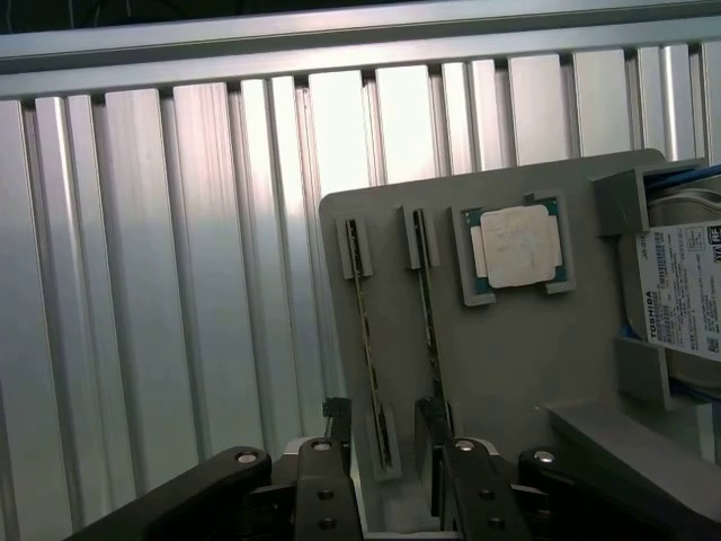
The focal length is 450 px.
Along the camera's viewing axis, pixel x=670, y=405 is 22.5 cm out.
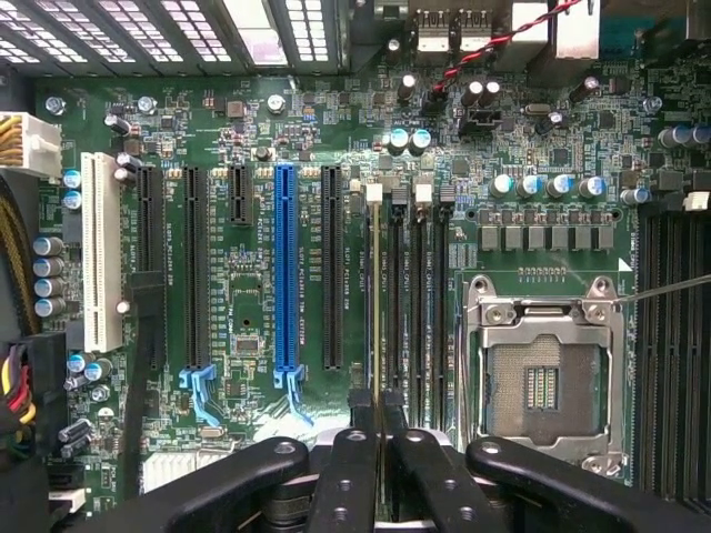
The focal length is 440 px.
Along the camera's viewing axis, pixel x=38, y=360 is 18.2 cm out.
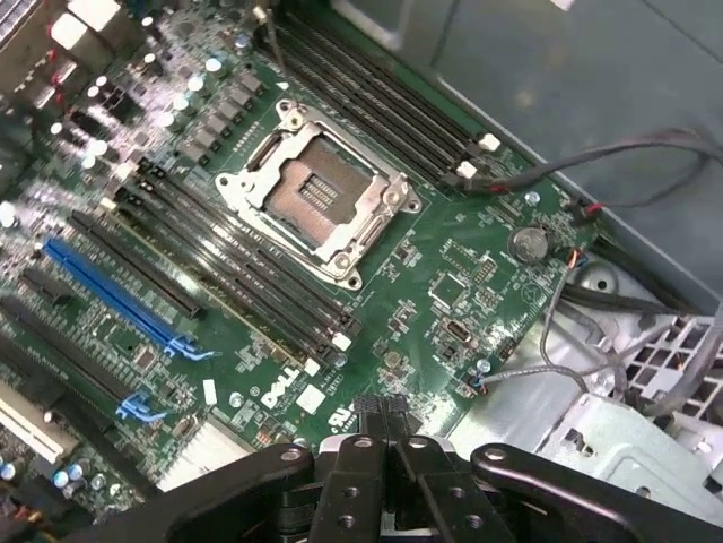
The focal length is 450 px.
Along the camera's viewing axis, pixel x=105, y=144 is 24.9 cm out.
